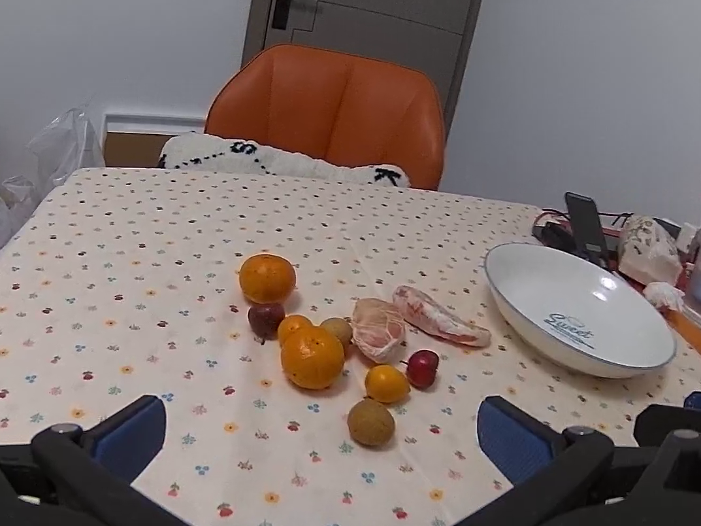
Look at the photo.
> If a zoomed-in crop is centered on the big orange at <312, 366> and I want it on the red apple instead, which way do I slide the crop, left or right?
right
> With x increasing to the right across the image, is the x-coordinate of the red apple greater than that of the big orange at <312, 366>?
yes
